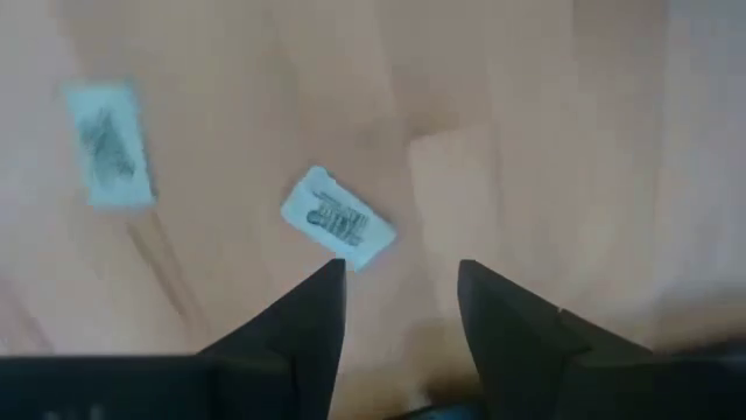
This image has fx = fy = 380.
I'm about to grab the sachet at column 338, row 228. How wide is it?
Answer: around 33 mm
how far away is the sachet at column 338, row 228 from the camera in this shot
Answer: around 204 mm
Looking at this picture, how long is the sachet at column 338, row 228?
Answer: around 59 mm
